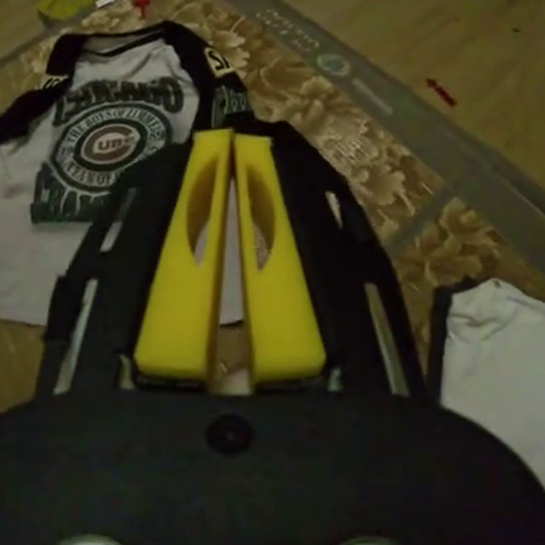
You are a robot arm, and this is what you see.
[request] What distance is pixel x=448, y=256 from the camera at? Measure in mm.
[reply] 641 millimetres
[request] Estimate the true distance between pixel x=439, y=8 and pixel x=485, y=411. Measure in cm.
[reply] 183.7 centimetres
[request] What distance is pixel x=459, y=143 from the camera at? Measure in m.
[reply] 0.703 metres
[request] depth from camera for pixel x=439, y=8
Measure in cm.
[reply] 146.2 centimetres
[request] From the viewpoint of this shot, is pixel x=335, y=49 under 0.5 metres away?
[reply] no
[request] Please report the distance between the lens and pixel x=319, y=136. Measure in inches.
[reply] 27.3 inches
